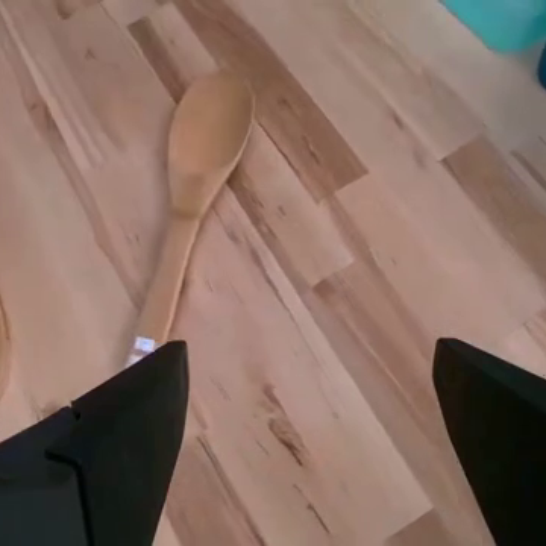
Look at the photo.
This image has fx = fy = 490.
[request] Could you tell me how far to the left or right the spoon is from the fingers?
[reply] It's 2.7 in to the left.
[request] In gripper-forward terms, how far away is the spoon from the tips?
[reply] Approx. 9.5 in.
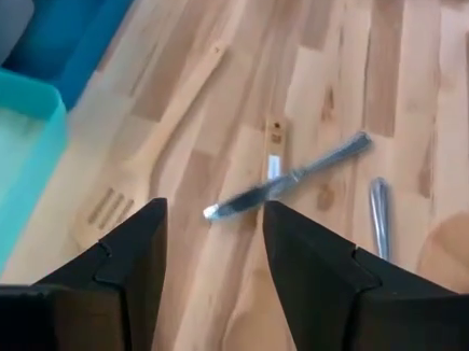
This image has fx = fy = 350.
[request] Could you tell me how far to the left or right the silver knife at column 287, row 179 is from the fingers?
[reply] It's 3.9 in to the right.
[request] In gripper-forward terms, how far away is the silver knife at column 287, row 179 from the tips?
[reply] Approx. 9.8 in.
